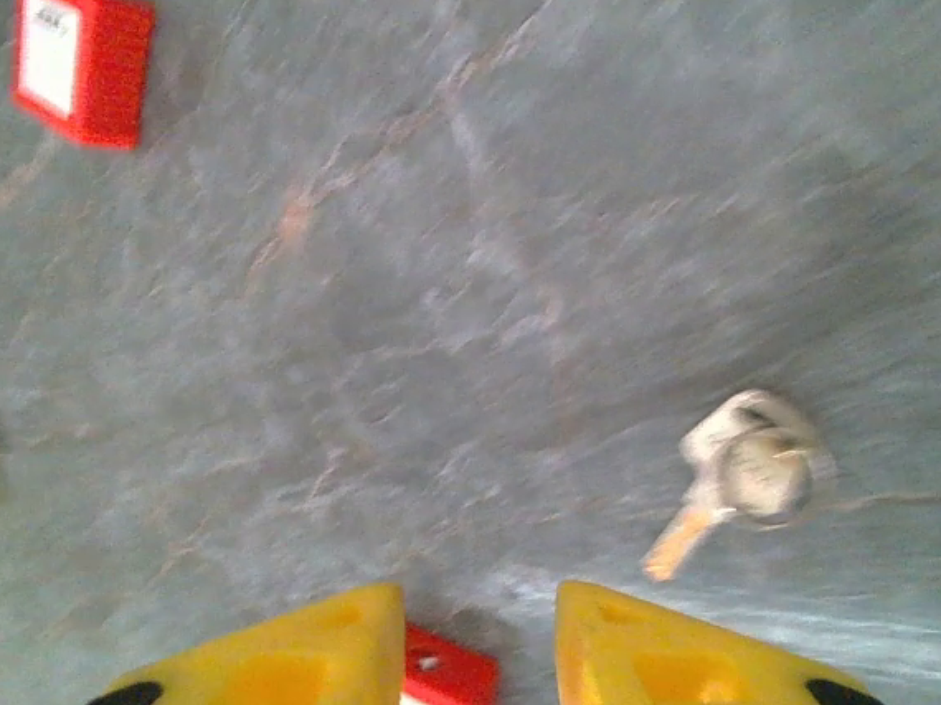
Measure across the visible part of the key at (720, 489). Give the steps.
Physical span ≈ 4.6 cm
Endpoints: (654, 544), (805, 421)
Apparent span = √((805 − 654)² + (544 − 421)²) = 195 px
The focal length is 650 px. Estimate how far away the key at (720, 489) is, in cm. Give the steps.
Distance = focal length × physical span ÷ apparent span = 650 × 4.6 ÷ 195 = 15.3 cm
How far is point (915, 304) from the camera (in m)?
0.120
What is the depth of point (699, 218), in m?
0.135
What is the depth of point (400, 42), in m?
0.160
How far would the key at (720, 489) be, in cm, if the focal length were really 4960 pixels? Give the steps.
Distance = focal length × physical span ÷ apparent span = 4960 × 4.6 ÷ 195 = 117.0 cm
